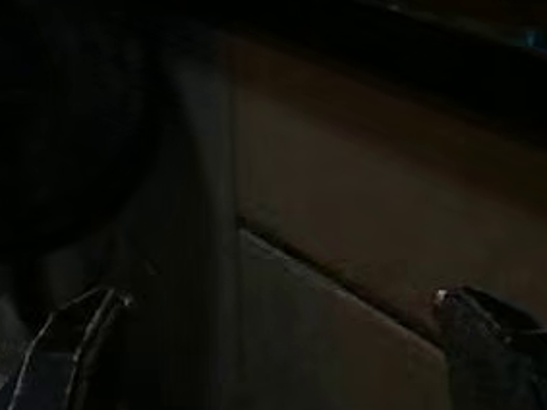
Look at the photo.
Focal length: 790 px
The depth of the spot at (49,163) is 0.639 m.
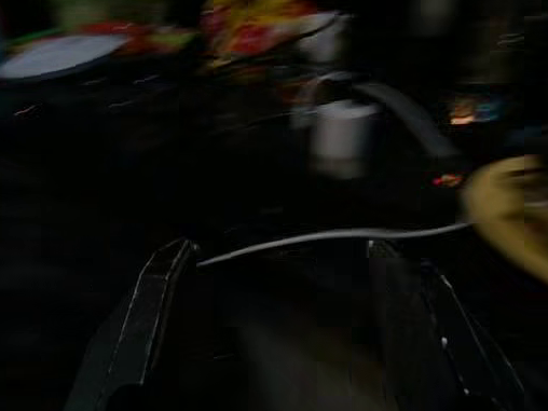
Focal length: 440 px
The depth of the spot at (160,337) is 0.073 m.
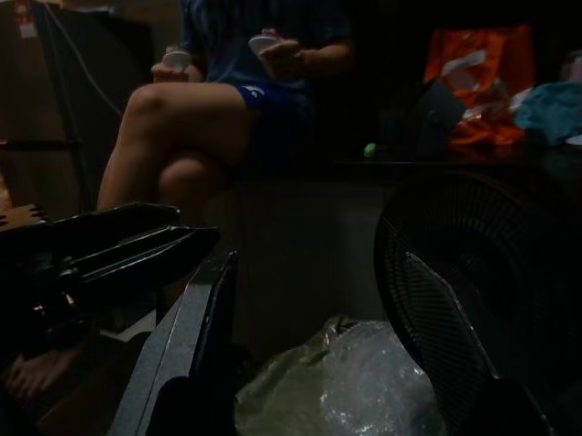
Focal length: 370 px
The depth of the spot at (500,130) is 0.920 m.
